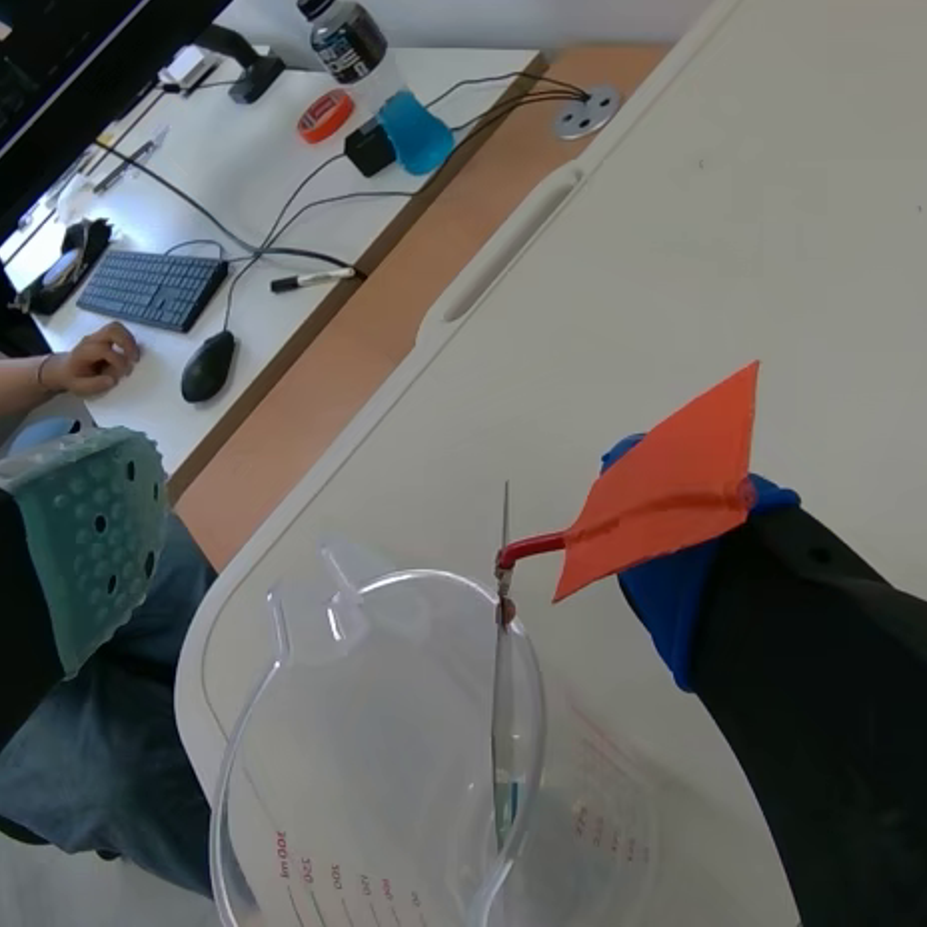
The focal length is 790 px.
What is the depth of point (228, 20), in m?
1.538
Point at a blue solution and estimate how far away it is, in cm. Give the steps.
Location: (418, 136)
Edges: (381, 107), (442, 162)
Apparent size = √((442 − 381)² + (162 − 107)²) = 82 px
Physical size ≈ 8.9 cm
Depth = focal length × physical size / apparent size = 790 × 8.9 / 82 = 85.7 cm
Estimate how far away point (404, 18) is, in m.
1.105
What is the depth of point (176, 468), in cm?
85.3
